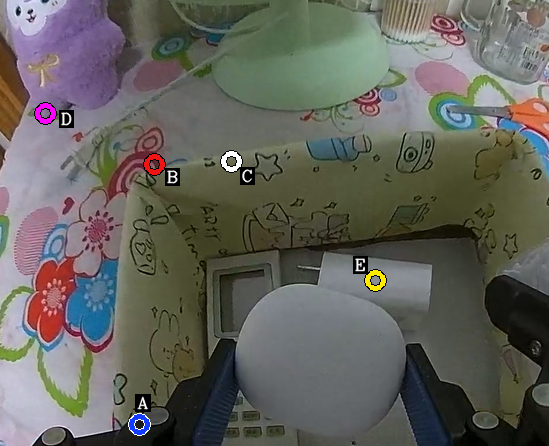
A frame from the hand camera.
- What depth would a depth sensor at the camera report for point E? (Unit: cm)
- about 16.8 centimetres
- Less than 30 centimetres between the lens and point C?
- yes
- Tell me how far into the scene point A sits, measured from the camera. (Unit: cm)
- about 6.9 centimetres
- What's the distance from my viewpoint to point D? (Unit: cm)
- about 34.7 centimetres
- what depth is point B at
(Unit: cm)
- about 29.1 centimetres
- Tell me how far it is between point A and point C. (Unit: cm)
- about 11.3 centimetres
